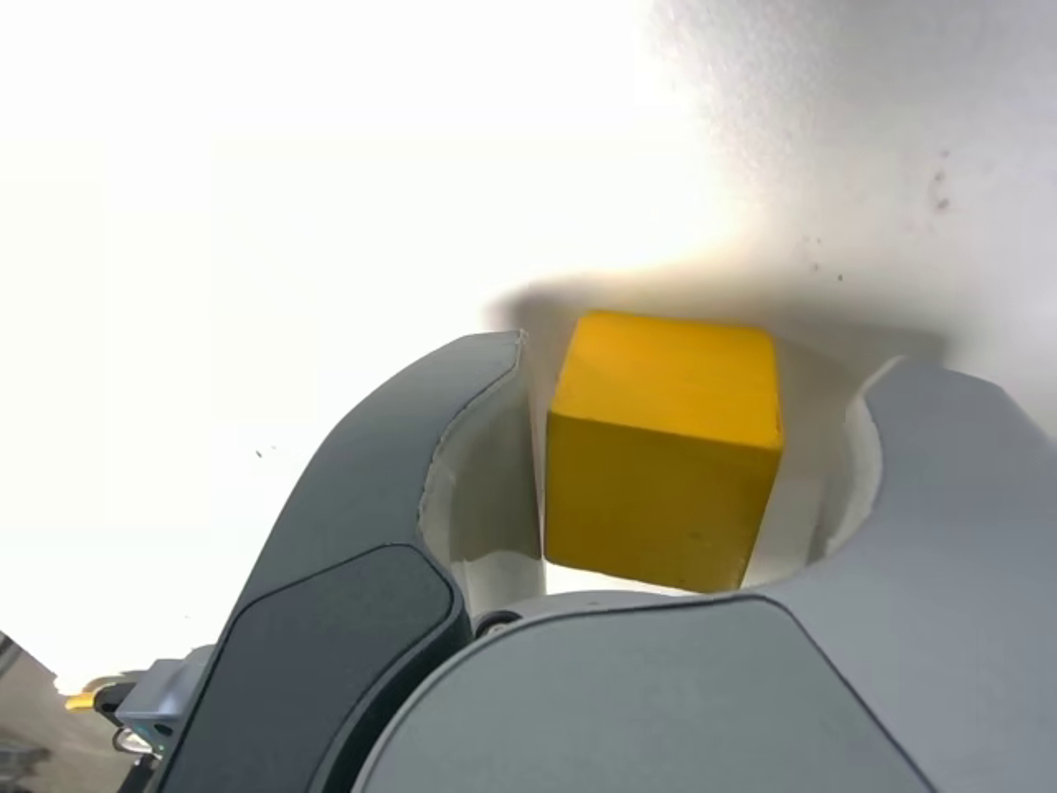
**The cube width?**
Approx. 3.9 cm

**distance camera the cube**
Approx. 11.0 cm

